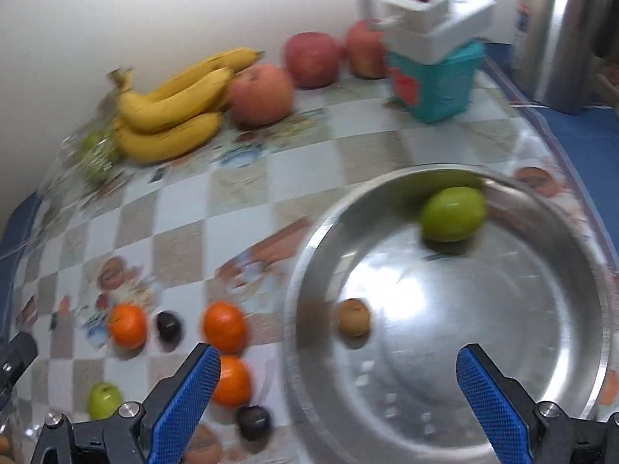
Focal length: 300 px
[request] Is the breadth of the small brown fruit at [353, 317] smaller than 5 centimeters?
A: No
B: Yes
[reply] B
[request] Any idea how far the white power strip at [454, 19] is from the green fruit at [453, 214]?
A: 8.3 centimeters
B: 4.2 centimeters
C: 16.3 centimeters
[reply] C
[request] depth of the green fruit at [453, 214]
A: 9.0 centimeters
B: 42.8 centimeters
C: 19.7 centimeters
D: 4.2 centimeters
[reply] C
